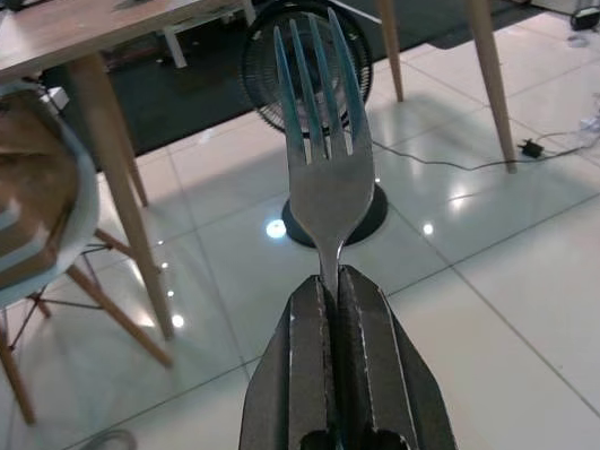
Is pixel (1,352) or pixel (329,154) the nearer one? -> Pixel (329,154).
Tell me which of pixel (205,277) and pixel (128,9) sits nearer to the lens. -> Pixel (128,9).
how far pixel (106,167) from pixel (329,154) -> 880 millimetres.
what depth is pixel (106,167) at -> 912 millimetres.
What's the depth to pixel (550,206)? -> 1179 millimetres.
